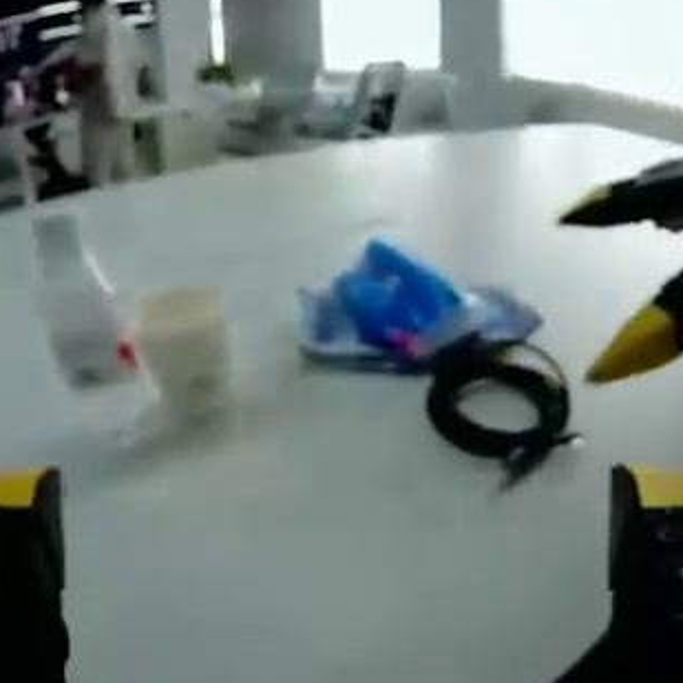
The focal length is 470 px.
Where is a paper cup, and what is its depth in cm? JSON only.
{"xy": [184, 348], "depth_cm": 30.2}
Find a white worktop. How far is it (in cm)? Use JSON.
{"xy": [334, 551], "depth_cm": 23.2}
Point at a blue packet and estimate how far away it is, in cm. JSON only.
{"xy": [396, 308], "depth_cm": 40.6}
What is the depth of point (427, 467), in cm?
28.7
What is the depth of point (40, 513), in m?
0.074
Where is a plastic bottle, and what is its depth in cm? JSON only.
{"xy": [78, 303], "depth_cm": 25.6}
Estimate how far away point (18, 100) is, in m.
2.432
